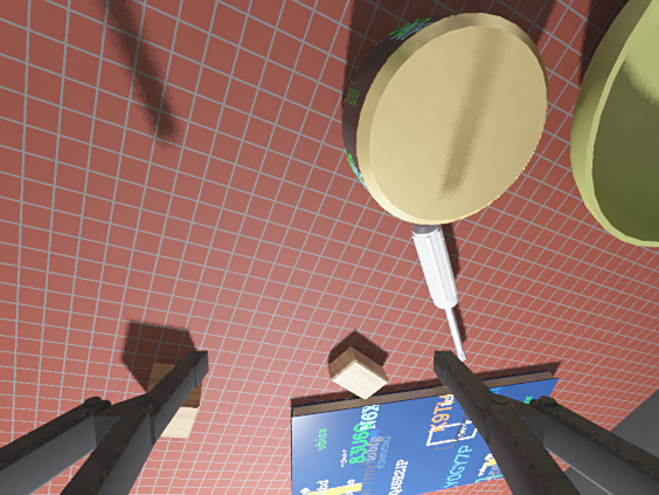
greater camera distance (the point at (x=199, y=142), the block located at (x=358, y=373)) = block located at (x=358, y=373)
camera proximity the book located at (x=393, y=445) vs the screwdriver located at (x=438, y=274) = screwdriver
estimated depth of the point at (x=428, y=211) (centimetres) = 16.6
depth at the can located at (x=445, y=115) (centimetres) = 14.5
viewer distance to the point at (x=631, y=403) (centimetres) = 37.6
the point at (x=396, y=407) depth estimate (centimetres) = 28.1
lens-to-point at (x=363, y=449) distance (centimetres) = 30.2
